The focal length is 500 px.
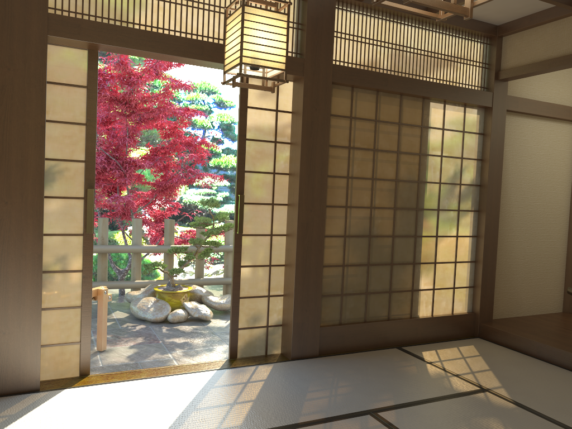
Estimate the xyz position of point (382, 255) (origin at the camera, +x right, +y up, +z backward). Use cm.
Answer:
(85, -36, -438)

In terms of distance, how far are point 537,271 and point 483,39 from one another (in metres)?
2.47

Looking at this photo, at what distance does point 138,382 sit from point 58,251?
40.6 inches

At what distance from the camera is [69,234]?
11.0 feet

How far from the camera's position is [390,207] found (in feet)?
14.4

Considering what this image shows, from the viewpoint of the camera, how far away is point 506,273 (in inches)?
199

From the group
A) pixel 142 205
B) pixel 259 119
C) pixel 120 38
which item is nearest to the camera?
pixel 120 38

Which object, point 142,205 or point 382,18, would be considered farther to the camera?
point 142,205

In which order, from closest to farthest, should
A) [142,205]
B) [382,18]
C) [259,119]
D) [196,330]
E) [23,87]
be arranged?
1. [23,87]
2. [259,119]
3. [382,18]
4. [196,330]
5. [142,205]

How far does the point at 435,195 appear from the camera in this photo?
15.1ft

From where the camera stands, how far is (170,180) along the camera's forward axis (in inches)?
270

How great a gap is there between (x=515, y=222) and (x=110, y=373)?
13.3 ft

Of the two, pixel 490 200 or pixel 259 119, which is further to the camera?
pixel 490 200

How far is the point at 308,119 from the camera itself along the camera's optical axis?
3.87m

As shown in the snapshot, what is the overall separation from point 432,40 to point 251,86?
2.87 m

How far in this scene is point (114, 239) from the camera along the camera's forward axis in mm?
9433

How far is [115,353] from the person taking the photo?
420 centimetres

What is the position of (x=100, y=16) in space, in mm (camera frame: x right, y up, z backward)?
(-1216, 1300, -3252)

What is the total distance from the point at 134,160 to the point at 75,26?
3.11 meters

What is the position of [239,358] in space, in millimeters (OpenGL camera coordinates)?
(-369, -1142, -3918)

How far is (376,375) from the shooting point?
3.67 metres

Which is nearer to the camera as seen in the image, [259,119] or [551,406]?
[551,406]

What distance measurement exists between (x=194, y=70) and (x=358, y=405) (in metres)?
8.18
